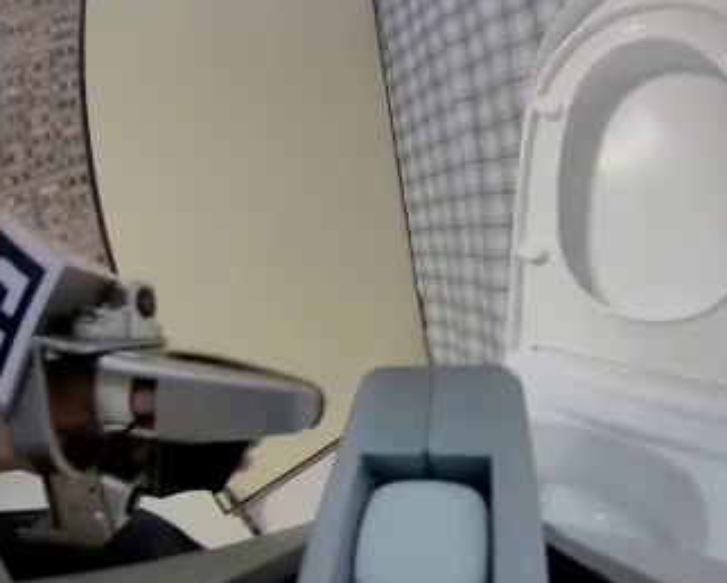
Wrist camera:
Of the two, pixel [612, 432] and pixel [391, 114], the farther is pixel [391, 114].
Pixel [364, 344] sits deeper in the scene than pixel [635, 150], by 837 millimetres.
Pixel [612, 432] lies at a distance from pixel [378, 322] of about 931 millimetres.
The range from the camera to pixel [357, 199] is 1127 millimetres.
Of pixel [378, 322] and pixel [687, 199], the camera is closer to pixel [687, 199].
The distance of pixel [635, 150] from pixel [364, 344] is about 969 millimetres.
